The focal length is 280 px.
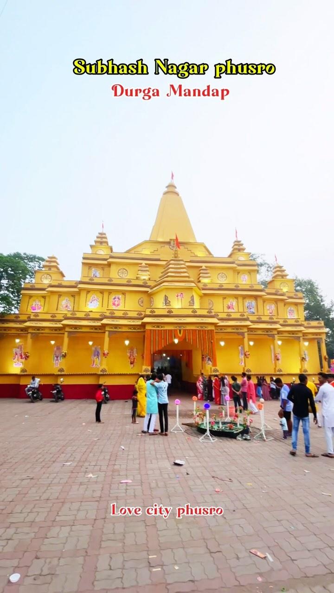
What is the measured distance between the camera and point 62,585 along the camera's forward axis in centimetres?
247

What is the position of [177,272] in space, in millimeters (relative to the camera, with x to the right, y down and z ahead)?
(794, -1774, 20047)

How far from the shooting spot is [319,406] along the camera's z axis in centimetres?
1468

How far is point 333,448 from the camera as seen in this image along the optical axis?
6797 millimetres

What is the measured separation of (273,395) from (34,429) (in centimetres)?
1366

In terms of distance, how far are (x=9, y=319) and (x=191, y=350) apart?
13285 mm

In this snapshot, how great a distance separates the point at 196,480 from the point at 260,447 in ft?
9.12

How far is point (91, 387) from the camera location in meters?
17.1

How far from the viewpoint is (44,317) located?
19297 millimetres

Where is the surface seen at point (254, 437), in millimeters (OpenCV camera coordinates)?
(2420, 3910, 7617)

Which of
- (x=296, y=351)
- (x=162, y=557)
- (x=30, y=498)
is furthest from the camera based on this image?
(x=296, y=351)

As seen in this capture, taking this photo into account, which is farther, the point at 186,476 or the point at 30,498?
the point at 186,476

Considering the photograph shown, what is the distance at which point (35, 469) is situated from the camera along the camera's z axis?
5.25 meters

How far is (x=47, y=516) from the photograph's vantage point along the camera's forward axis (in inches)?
143

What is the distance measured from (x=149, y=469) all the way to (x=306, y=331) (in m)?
20.9

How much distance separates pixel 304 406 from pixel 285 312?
65.7 ft

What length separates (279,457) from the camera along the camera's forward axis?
597 centimetres

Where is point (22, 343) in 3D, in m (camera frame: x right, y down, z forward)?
(-10.48, 3.37, 19.89)

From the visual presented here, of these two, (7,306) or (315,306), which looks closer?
(7,306)

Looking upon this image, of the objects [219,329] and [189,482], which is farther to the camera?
[219,329]

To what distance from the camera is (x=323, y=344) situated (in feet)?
72.7

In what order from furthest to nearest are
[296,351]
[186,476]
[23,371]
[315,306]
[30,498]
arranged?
[315,306]
[296,351]
[23,371]
[186,476]
[30,498]

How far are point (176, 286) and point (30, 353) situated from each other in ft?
35.4
